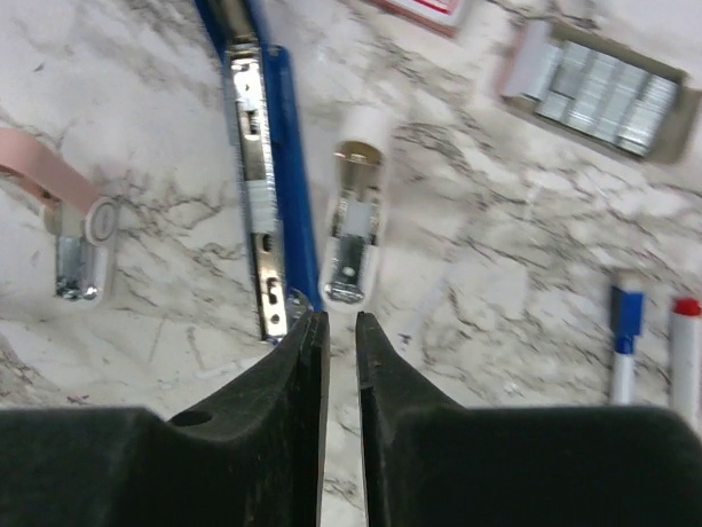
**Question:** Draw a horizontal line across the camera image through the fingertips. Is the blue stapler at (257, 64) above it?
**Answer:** yes

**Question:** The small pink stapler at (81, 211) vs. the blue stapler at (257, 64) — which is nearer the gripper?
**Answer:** blue stapler

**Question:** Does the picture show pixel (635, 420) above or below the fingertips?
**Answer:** below

